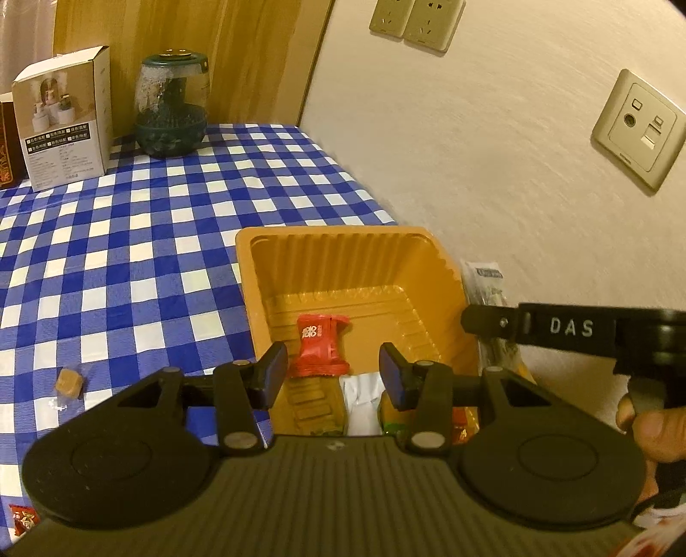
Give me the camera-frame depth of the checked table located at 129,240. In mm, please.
309

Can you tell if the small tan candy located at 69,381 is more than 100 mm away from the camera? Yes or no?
Yes.

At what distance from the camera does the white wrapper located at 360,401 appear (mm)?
223

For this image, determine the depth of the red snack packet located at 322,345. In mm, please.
253

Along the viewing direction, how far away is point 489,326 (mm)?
164

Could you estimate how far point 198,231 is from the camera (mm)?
348

